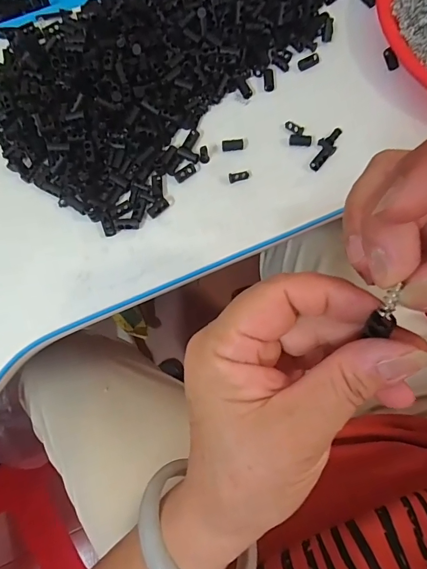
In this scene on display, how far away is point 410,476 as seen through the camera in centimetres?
26.6

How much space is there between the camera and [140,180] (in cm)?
31.2

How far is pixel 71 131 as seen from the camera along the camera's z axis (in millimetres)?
312

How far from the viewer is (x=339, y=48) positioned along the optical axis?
1.146ft

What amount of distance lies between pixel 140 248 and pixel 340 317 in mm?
197

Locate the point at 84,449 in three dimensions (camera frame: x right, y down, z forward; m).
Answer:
(-0.138, 0.177, 0.401)

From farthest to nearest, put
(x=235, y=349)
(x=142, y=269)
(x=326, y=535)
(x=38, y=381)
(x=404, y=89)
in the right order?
1. (x=38, y=381)
2. (x=404, y=89)
3. (x=142, y=269)
4. (x=326, y=535)
5. (x=235, y=349)

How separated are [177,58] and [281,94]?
99mm

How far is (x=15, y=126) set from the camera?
0.322 metres

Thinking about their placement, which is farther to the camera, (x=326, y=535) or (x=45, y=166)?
(x=45, y=166)

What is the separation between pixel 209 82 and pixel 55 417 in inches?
14.55

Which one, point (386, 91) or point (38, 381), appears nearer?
point (386, 91)

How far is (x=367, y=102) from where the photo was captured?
33.2 cm

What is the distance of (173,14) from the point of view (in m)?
0.343

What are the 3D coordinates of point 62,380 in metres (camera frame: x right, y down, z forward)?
(-0.165, 0.104, 0.409)

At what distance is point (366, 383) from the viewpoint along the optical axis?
0.133 meters

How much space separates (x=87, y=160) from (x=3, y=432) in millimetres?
539

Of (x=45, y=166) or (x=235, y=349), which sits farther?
(x=45, y=166)

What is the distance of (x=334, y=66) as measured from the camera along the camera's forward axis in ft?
1.132

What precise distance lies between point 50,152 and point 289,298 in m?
0.260

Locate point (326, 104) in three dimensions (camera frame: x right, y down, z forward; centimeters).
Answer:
(10.0, -16.0, 33.4)

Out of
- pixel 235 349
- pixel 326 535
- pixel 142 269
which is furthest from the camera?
pixel 142 269

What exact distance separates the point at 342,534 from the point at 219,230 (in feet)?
0.734
